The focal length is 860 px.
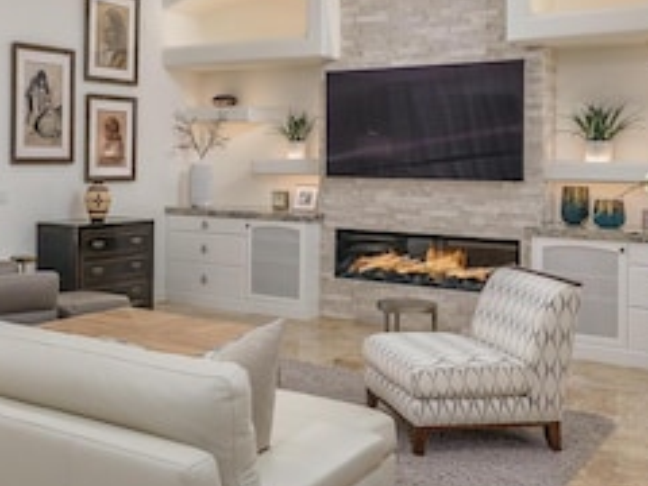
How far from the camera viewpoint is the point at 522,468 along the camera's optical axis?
418 cm

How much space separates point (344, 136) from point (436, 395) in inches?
137

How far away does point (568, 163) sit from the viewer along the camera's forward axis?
644 centimetres

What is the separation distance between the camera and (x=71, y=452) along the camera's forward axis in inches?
74.5

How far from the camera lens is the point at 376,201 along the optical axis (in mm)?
7192

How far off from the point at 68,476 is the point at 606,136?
5.46 metres

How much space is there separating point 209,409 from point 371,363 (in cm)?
273

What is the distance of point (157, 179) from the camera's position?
782cm

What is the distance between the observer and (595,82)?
6702mm

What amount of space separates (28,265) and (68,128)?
1.50 m

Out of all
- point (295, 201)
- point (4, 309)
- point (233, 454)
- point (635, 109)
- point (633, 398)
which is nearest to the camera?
point (233, 454)

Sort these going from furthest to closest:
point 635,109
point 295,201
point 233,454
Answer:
point 295,201 > point 635,109 > point 233,454

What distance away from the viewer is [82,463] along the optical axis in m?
1.88

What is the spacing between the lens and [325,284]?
24.2 feet

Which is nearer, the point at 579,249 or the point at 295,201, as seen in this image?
the point at 579,249

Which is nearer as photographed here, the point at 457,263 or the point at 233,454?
the point at 233,454

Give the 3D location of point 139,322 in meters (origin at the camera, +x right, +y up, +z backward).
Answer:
(-0.98, -0.42, -4.50)

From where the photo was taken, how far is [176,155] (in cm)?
805

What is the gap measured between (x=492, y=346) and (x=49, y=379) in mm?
2895

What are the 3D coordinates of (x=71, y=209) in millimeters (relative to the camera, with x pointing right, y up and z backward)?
(-2082, 265, -6886)

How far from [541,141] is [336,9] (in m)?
1.93

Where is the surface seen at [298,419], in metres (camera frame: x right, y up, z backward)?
(-0.10, -0.55, -2.83)

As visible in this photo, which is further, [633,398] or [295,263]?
[295,263]
